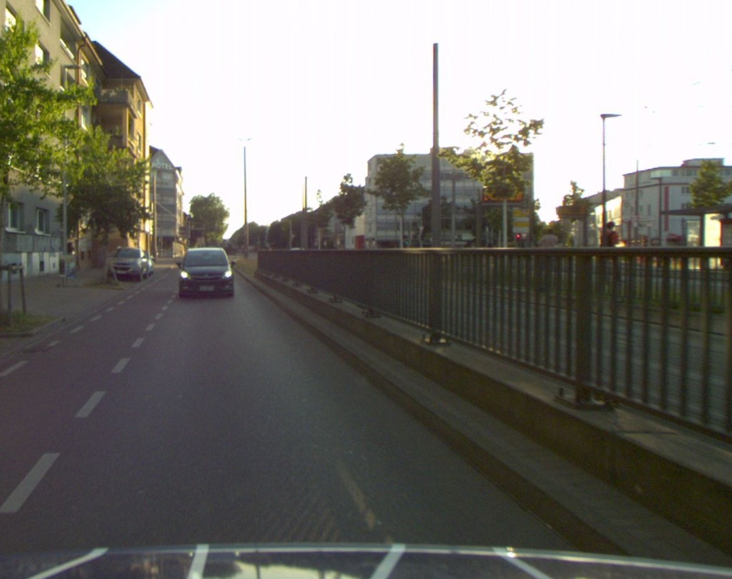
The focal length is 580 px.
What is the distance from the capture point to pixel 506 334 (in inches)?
202

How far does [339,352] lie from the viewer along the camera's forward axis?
852cm

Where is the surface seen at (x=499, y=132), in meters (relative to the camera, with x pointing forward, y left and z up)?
(18.68, -3.65, 4.66)

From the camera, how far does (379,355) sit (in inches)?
307

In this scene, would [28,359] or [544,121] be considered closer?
[28,359]

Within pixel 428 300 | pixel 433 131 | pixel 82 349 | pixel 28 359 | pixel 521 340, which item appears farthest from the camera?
pixel 433 131

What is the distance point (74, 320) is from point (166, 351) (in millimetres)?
5256

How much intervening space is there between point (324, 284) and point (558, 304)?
8.19m

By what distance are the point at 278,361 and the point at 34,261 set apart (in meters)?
21.3

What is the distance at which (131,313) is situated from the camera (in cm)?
1439

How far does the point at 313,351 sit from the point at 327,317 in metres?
1.87

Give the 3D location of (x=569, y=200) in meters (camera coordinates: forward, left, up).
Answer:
(42.42, -12.34, 5.85)

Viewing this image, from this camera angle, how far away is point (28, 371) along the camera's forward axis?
7.43m

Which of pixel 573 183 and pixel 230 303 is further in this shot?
pixel 573 183

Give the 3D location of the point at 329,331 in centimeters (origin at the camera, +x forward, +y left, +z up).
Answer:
(1048, 73, -75)

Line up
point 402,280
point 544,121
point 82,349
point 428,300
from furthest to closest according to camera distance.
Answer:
point 544,121
point 82,349
point 402,280
point 428,300

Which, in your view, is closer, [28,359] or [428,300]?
[428,300]

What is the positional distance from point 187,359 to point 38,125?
19.9ft

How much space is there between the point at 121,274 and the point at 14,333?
16436 mm

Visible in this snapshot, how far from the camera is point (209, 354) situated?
8872mm

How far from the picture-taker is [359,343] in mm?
8850

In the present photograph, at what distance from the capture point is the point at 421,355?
21.8 ft

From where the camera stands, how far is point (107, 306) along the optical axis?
53.1ft
